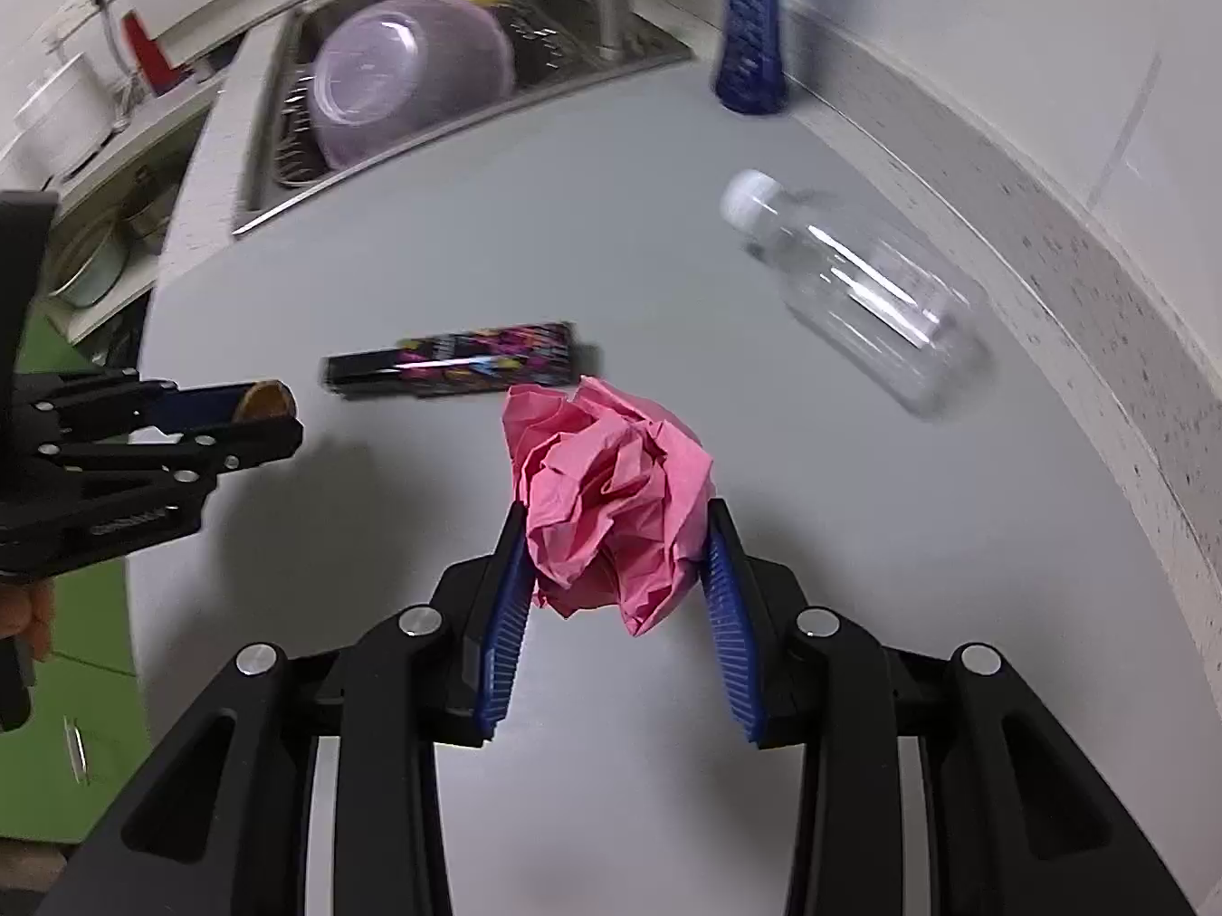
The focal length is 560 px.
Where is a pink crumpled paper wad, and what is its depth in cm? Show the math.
Pixel: (606, 492)
Edge pixels: (526, 516), (713, 494)
Apparent size = sqrt((713 - 526)^2 + (516 - 494)^2) = 188 px
Physical size: about 3.9 cm
Depth = focal length * physical size / apparent size = 560 * 3.9 / 188 = 11.6 cm
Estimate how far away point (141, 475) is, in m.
0.125
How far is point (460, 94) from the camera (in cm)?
40.0
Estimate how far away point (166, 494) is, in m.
0.124
